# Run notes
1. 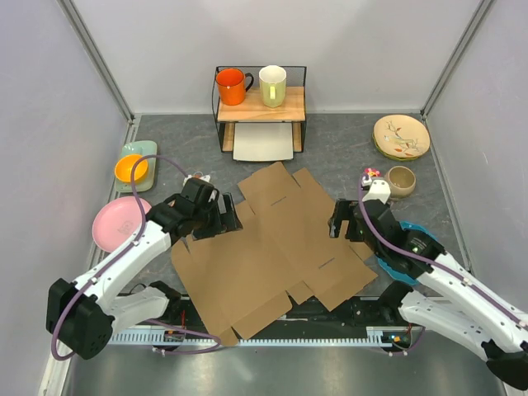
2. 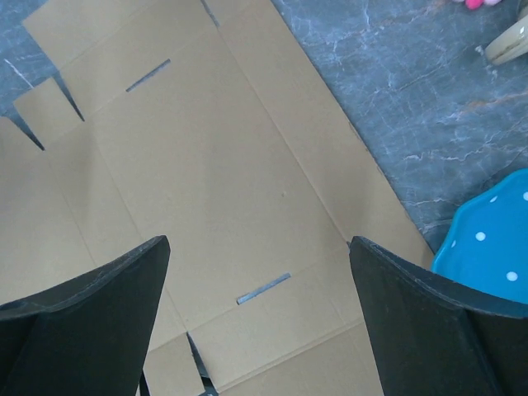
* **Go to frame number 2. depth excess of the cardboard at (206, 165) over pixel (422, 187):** 44 millimeters
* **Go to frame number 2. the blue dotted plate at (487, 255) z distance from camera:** 261 millimeters
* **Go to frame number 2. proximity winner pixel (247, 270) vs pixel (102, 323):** pixel (102, 323)
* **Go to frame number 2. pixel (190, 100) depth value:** 336 millimeters
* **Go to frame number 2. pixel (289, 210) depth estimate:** 308 millimeters
